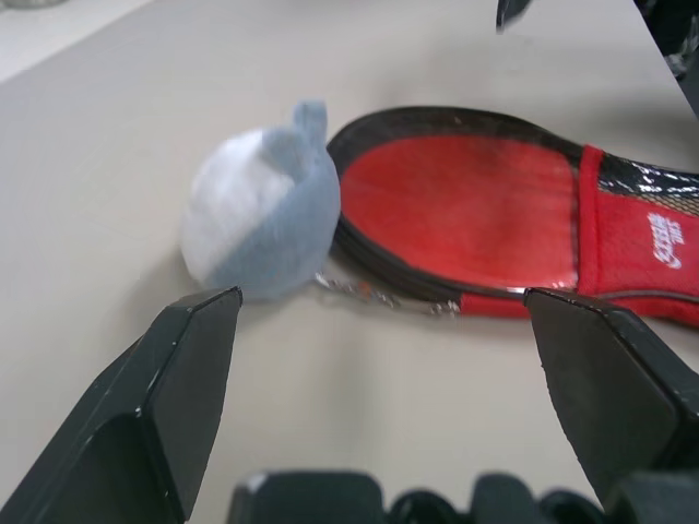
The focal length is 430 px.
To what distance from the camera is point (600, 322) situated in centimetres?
7.5

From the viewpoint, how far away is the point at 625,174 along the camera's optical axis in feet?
0.817

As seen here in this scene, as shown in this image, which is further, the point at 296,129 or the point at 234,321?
the point at 296,129

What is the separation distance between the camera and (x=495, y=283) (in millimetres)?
202

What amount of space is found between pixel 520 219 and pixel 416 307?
0.082m

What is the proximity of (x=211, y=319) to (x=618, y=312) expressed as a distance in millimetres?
75

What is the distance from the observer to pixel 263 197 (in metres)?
0.165

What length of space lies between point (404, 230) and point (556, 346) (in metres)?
0.140

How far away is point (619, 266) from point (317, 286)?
0.482 ft

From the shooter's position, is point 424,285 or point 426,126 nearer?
point 424,285

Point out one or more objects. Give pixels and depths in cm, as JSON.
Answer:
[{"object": "table tennis paddle", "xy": [460, 207], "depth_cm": 24.1}]

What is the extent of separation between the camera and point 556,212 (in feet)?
0.778

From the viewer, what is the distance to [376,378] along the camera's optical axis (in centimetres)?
18.2

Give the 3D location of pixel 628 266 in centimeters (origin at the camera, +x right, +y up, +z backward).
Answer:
(13.6, 0.0, -20.5)

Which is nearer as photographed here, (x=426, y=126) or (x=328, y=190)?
(x=328, y=190)

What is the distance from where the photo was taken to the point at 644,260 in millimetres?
207

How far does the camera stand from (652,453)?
62mm

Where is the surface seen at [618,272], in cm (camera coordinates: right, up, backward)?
(13.0, -0.3, -20.3)
